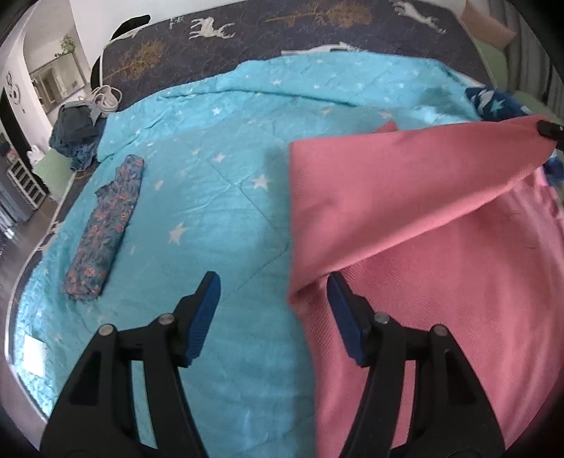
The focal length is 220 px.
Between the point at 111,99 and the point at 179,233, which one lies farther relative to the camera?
the point at 111,99

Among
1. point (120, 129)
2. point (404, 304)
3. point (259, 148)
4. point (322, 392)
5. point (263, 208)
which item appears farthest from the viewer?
point (120, 129)

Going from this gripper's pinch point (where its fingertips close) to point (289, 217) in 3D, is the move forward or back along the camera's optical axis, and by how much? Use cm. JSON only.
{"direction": "forward", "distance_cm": 5.1}

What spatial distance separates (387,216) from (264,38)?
845 mm

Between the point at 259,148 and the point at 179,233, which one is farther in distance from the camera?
the point at 259,148

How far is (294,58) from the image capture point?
52.5cm

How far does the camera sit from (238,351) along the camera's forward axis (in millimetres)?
120

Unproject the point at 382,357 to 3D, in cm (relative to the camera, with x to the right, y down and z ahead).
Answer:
(3.6, 4.4, 5.4)

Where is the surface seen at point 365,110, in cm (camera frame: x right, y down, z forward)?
(14.9, -18.3, 29.5)

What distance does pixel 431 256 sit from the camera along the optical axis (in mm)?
124

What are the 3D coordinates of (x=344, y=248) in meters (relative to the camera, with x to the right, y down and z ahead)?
(0.044, 0.015, 0.128)

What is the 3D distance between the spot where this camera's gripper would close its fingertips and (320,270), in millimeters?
30

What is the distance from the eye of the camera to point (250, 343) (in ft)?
0.401

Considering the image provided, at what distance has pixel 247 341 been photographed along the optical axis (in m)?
0.124

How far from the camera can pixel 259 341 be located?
0.400 ft

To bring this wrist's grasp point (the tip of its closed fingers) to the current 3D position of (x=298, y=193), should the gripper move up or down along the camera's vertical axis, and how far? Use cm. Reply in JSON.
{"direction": "up", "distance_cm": 5.8}

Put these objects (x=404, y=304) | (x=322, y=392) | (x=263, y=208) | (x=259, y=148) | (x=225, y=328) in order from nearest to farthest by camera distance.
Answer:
(x=322, y=392), (x=404, y=304), (x=225, y=328), (x=263, y=208), (x=259, y=148)

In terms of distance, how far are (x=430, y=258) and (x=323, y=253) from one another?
81 mm

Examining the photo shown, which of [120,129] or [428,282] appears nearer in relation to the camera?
[428,282]

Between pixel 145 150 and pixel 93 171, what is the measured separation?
1.304 feet

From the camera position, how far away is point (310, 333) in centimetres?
11.0

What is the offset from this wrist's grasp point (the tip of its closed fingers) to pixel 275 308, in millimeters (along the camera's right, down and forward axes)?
(2, 21, 4)

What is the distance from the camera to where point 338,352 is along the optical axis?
0.100m

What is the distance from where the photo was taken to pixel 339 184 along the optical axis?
0.536ft

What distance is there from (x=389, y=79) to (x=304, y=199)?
23.29 inches

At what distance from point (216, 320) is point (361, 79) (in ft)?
2.120

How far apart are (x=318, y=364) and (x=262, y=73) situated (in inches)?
26.63
